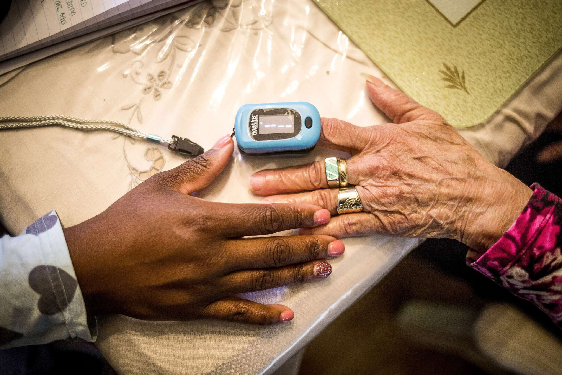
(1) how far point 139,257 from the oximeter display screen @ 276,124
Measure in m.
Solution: The distance from point 139,257 to the oximeter display screen @ 276,124 is 0.120 metres.
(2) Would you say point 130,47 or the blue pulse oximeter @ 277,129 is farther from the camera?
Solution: Measured from the camera, the farther of point 130,47 and the blue pulse oximeter @ 277,129 is point 130,47.
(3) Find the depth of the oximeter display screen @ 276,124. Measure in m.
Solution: From the lens, the oximeter display screen @ 276,124 is about 0.235 metres away.
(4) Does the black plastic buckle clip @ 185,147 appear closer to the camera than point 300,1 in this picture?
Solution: yep
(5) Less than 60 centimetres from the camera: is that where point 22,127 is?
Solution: yep
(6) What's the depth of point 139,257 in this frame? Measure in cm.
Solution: Relative to the camera, point 139,257 sits at a depth of 20.5 centimetres.
